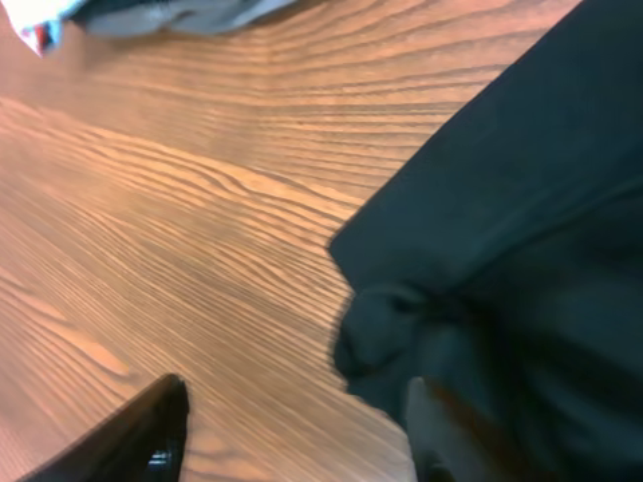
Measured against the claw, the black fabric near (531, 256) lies right.
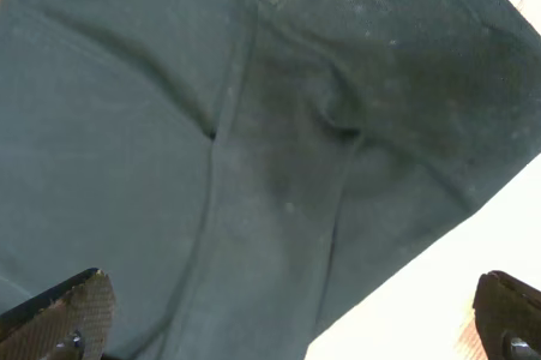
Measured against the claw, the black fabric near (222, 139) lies left.
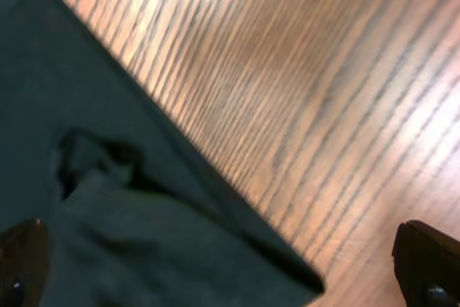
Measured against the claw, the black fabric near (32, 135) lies left.
